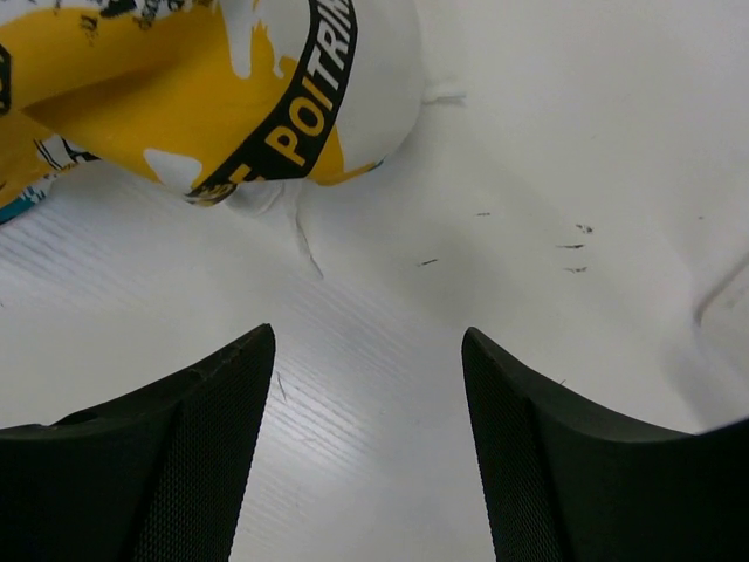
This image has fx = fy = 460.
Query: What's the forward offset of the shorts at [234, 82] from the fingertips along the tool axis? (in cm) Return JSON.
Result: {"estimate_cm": 2.0}
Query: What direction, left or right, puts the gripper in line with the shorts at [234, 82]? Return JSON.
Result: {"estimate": "left"}
